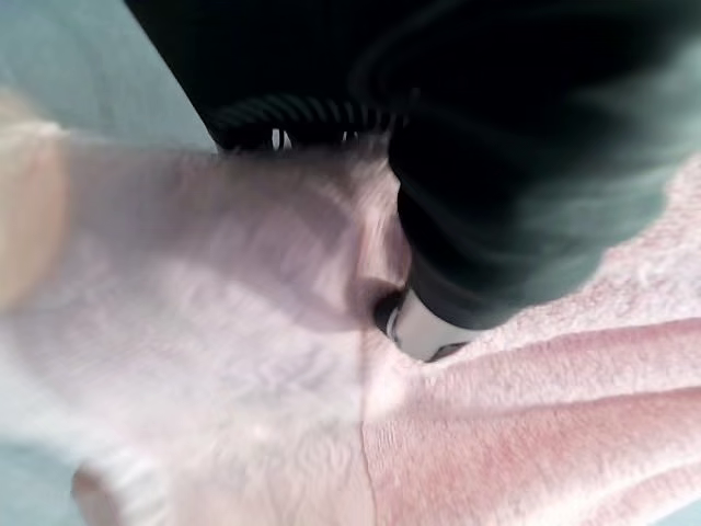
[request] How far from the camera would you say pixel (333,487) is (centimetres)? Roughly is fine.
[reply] 17 centimetres
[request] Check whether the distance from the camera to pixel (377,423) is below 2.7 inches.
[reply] no
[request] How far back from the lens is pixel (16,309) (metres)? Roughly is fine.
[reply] 0.16 metres
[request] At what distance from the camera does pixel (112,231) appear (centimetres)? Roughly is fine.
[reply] 15 centimetres
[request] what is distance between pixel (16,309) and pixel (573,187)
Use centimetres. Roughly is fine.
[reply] 22 centimetres
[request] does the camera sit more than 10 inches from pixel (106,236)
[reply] no
